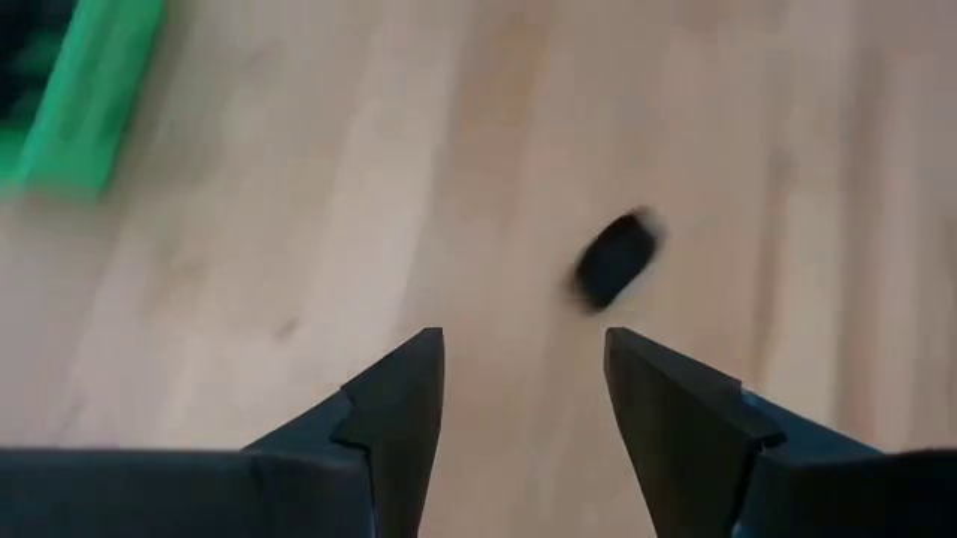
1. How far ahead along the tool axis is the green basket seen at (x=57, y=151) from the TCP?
9.2 centimeters forward.
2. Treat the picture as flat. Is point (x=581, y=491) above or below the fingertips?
Point (x=581, y=491) appears below the fingertips in the picture.
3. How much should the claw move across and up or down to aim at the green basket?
Correction is 17.4 centimeters left and 3.7 centimeters up.
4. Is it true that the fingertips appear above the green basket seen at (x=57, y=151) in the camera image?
No.
